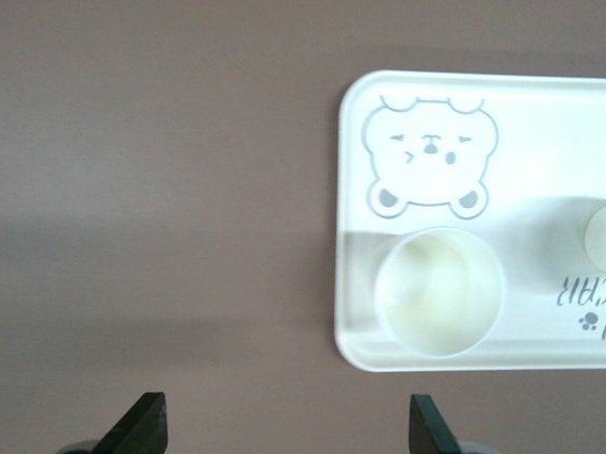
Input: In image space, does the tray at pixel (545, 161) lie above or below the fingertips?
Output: Above
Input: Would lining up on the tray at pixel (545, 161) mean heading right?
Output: Yes
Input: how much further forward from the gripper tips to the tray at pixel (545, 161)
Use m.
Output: 0.158 meters
